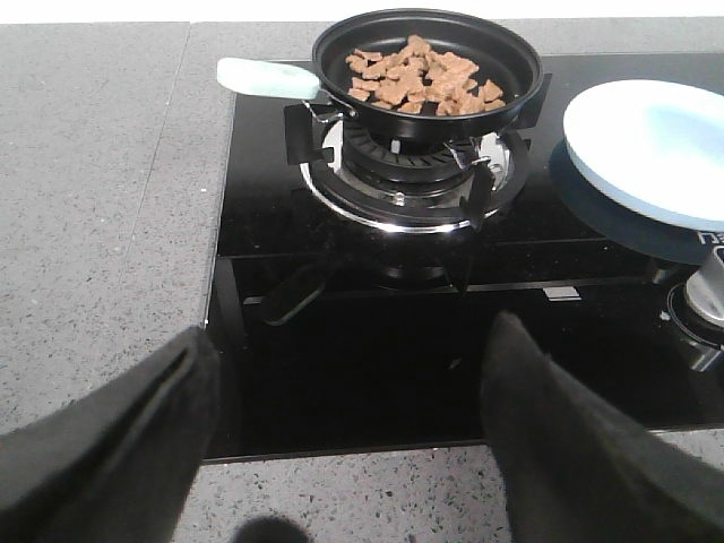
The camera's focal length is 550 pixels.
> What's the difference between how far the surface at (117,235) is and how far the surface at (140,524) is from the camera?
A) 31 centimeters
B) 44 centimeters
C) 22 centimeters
A)
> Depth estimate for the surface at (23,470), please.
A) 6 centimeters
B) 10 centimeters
A)
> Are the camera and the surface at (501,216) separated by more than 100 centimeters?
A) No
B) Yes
A)
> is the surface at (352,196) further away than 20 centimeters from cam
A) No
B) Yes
B)
